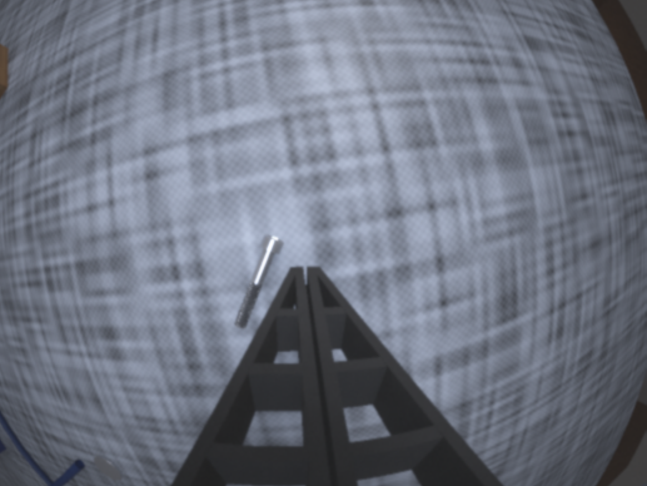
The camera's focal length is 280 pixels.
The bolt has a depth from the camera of 7.9 centimetres.
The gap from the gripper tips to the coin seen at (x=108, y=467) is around 14.9 centimetres.
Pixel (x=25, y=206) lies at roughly 8.9 centimetres from the camera.
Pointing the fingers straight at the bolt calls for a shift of 1.3 centimetres left and 0.2 centimetres up.
